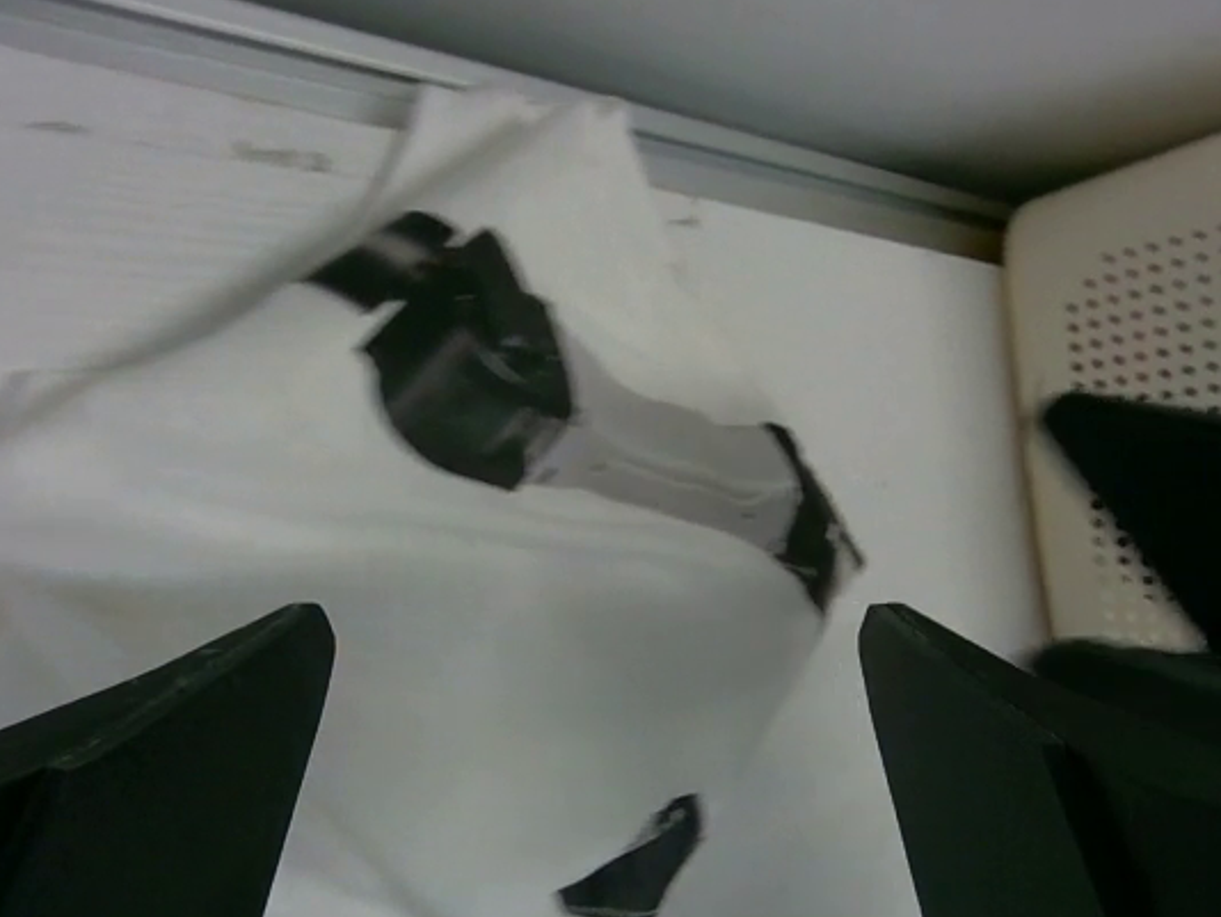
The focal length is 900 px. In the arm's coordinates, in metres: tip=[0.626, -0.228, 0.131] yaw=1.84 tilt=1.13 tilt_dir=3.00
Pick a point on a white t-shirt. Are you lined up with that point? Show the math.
White t-shirt: at (234, 490)
Going straight down, the gripper lands at: (395, 620)
Gap right in the picture ≈ -0.036 m
Gap up in the picture ≈ 0.028 m
Picture right, in the arm's axes = (cos(yaw), sin(yaw)) = (cos(1.84), sin(1.84)) = (-0.266, 0.964)
Picture up, in the arm's axes = (-sin(yaw), cos(yaw)) = (-0.964, -0.266)
Move = gap right × picture right + gap up × picture up = -0.036 × (-0.266, 0.964) + 0.028 × (-0.964, -0.266) = (-0.017, -0.042) m
Goal = tip + move = (0.626, -0.228) + (-0.017, -0.042) = (0.609, -0.270) m
Length of the move = √((-0.017)² + (-0.042)²) = 0.045 m
Lined up (within 0.02 m)? 0.045 ≥ 0.02, so no
